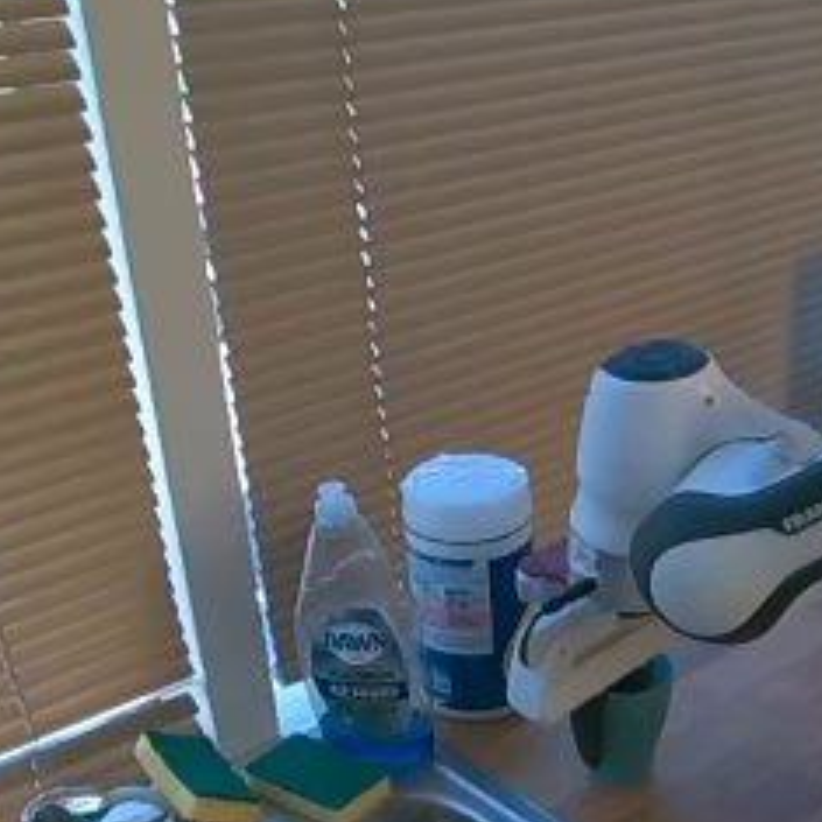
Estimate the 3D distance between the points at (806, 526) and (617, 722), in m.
0.360
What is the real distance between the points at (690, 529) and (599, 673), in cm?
21.9
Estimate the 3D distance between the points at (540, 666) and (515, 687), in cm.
3.4
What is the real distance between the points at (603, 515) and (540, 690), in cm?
12.9
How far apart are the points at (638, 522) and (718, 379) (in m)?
0.108
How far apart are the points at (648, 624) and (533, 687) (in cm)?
11.1
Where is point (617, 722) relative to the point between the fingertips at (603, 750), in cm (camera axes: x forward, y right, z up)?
-0.4, 1.1, 2.2
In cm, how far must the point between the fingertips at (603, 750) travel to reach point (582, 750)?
3.0
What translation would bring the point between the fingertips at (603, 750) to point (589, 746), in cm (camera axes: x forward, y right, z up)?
-3.6, -1.1, 0.6
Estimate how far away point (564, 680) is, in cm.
98.3
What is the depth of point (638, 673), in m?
1.074
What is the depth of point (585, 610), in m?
0.977
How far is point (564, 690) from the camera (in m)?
0.990
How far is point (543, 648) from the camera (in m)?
0.958
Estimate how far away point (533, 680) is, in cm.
97.1
